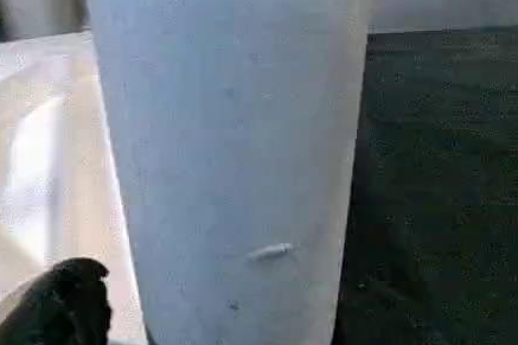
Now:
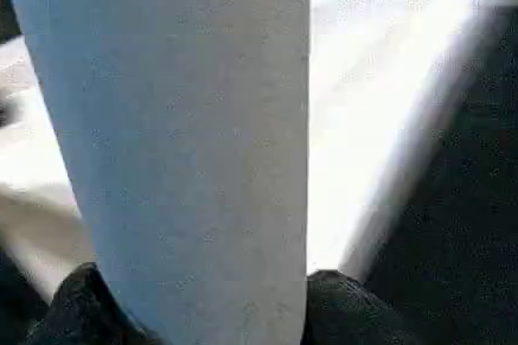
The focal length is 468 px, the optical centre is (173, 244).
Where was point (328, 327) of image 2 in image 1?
on the gripper
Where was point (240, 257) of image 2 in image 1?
moved
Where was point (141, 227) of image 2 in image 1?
moved
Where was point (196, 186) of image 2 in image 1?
moved
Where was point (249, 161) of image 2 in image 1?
moved
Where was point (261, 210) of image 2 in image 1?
moved
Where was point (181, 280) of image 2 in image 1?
moved
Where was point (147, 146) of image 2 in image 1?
moved
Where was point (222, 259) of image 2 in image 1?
moved
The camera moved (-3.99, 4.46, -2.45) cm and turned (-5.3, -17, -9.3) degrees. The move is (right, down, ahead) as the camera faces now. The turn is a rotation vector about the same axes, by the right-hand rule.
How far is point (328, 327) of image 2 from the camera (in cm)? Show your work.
In image 1: it moves with the camera, so can't triangulate
Estimated depth ~ 8.2 cm
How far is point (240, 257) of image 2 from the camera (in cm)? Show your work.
In image 1: it moved, so can't triangulate
Estimated depth ~ 7.2 cm
